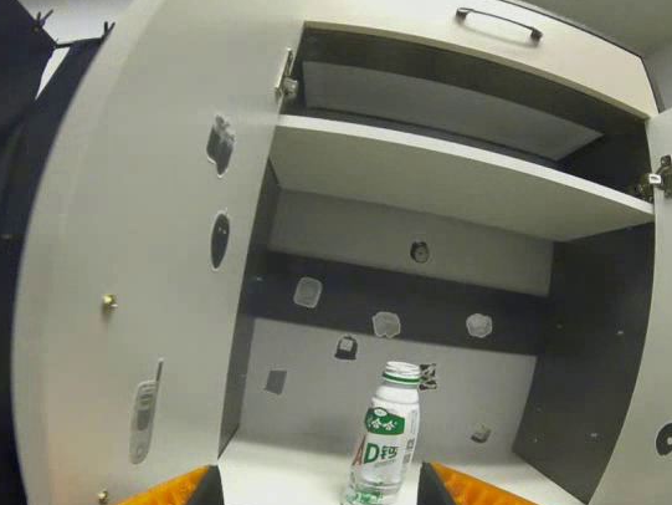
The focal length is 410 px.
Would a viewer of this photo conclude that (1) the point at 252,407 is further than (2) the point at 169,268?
Yes

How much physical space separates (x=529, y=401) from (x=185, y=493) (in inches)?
26.23

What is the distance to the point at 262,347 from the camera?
60.9 cm

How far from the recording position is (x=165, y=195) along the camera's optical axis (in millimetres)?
174

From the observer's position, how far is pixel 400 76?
1.694 feet

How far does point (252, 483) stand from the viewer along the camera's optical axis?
1.301 feet

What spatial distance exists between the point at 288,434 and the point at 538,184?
0.570 metres

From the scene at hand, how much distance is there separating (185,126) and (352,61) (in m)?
0.406

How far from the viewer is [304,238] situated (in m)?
0.633

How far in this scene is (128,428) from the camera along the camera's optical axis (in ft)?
0.492

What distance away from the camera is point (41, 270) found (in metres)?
0.095

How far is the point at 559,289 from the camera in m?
0.609

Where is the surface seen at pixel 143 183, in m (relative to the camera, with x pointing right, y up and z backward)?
(-0.080, 0.034, -0.150)

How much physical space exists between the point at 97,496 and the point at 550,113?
26.84 inches

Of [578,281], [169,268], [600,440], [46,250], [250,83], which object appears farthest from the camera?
[578,281]

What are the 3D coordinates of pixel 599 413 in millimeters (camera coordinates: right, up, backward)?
(361, -235, -408)

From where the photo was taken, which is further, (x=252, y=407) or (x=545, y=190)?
(x=252, y=407)

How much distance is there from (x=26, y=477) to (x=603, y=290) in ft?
2.100

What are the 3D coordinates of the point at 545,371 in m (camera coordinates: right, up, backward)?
(0.361, -0.220, -0.581)

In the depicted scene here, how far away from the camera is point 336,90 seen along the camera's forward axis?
1.938ft

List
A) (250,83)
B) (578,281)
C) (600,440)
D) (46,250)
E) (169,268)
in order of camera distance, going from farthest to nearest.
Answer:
(578,281) > (600,440) > (250,83) > (169,268) > (46,250)

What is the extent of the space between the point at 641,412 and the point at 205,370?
1.539ft
